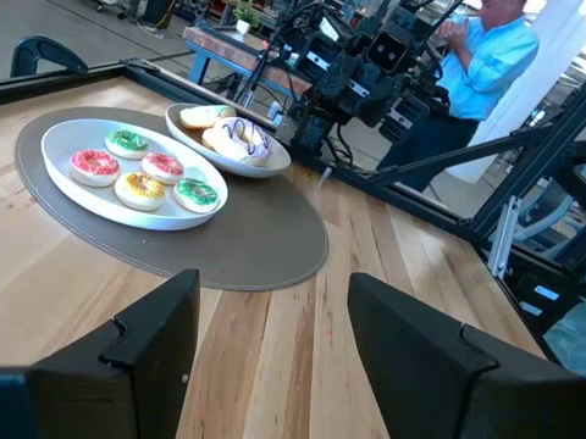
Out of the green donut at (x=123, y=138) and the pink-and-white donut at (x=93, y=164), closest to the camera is the pink-and-white donut.
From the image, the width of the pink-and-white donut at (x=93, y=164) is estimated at 4.6 centimeters.
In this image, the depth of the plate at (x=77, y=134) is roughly 44.9 centimeters.
